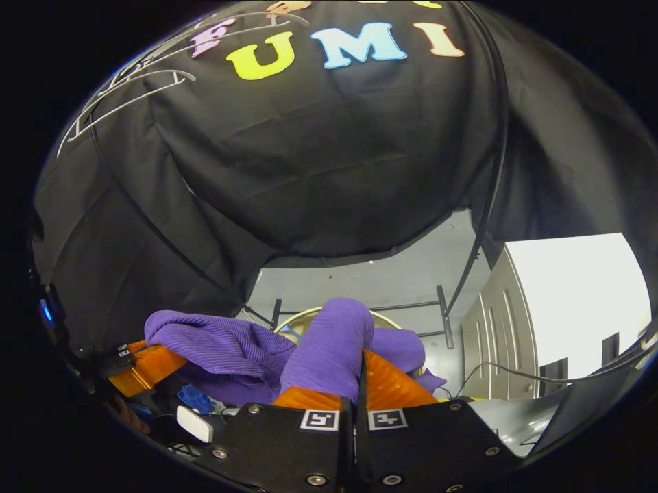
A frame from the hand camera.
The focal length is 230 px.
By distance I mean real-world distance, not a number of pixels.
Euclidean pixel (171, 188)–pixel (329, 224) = 0.871 m
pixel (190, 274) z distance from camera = 0.941 m
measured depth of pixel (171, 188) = 0.856 m
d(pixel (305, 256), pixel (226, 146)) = 0.829 m
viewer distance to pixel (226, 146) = 0.866 m
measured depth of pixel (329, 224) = 1.133 m
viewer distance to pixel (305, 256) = 1.310 m
